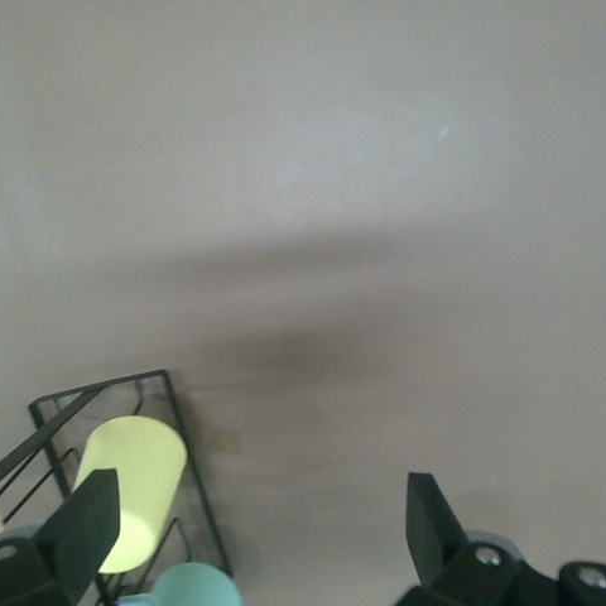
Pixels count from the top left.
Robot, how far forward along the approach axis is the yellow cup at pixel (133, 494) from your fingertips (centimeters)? 13.2 centimeters
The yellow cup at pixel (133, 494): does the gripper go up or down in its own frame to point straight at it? down
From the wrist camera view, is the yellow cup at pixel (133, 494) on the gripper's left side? yes
